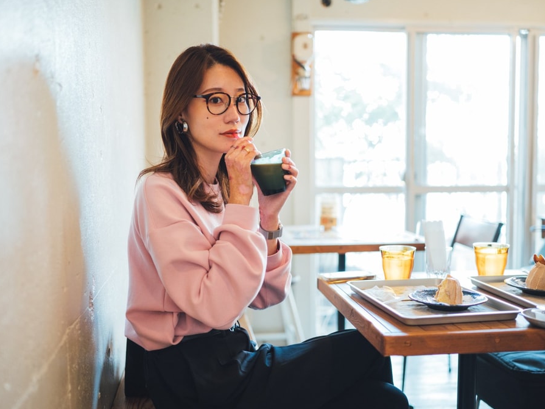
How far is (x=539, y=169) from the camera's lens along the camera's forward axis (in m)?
3.80

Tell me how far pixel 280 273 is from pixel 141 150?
1.24 m

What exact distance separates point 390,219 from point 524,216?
1016mm

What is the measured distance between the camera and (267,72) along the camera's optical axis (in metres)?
3.40

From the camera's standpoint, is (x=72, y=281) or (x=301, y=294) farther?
(x=301, y=294)

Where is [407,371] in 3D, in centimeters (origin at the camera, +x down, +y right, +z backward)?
(93, 75, -284)

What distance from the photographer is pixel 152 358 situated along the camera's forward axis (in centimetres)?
109

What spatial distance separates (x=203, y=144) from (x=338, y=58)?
8.28 ft

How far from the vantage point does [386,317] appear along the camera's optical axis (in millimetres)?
1060

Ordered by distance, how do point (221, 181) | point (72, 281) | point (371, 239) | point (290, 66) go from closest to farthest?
point (72, 281) < point (221, 181) < point (371, 239) < point (290, 66)

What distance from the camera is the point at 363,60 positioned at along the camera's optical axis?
11.7 feet

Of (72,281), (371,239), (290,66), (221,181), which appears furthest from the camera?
(290,66)

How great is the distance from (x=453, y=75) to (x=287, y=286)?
2835mm

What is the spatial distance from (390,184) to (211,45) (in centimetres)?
257

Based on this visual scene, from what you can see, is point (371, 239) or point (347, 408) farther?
point (371, 239)

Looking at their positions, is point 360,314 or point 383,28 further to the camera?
point 383,28

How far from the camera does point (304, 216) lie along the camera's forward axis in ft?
11.4

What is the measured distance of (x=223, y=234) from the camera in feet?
3.55

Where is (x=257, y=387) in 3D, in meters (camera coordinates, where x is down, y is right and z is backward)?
(0.38, -0.03, -1.05)

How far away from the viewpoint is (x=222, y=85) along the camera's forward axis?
1257 mm

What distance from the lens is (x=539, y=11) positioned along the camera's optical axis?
3.62 meters

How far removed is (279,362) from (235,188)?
397mm

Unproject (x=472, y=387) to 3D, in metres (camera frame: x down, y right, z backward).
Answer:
(0.42, 0.46, -1.17)
